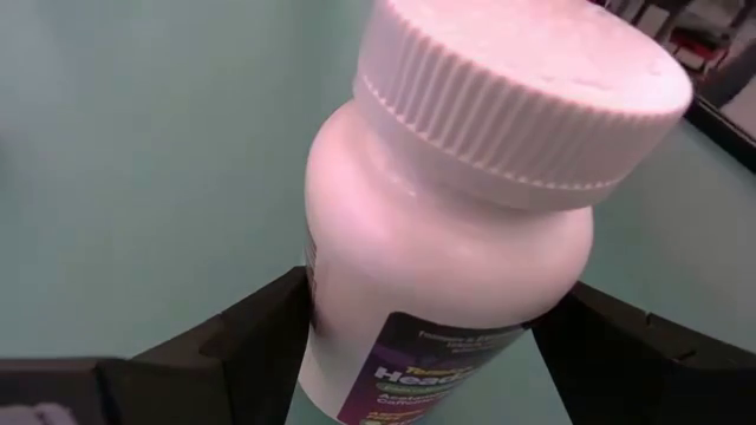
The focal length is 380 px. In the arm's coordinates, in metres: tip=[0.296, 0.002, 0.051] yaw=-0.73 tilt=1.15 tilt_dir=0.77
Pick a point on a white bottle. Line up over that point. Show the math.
White bottle: at (449, 236)
Where the gripper would land: (416, 279)
Offset right in the picture ≈ -0.007 m, after correcting for the viewing angle (in raw pixels, the point is right of the landing spot)
Offset up in the picture ≈ -0.024 m, after correcting for the viewing angle (in raw pixels, the point is above the landing spot)
Picture right, in the arm's axes = (cos(yaw), sin(yaw)) = (cos(-0.73), sin(-0.73)) = (0.745, -0.667)
Picture up, in the arm's axes = (-sin(yaw), cos(yaw)) = (0.667, 0.745)
Move = offset right × picture right + offset up × picture up = -0.007 × (0.745, -0.667) + (-0.024) × (0.667, 0.745) = (-0.021, -0.013) m
Goal = tip + move = (0.296, 0.002) + (-0.021, -0.013) = (0.275, -0.011) m
Distance to move = √((-0.021)² + (-0.013)²) = 0.025 m
Lined up to begin with (within 0.02 m)? 0.025 ≥ 0.02, so no
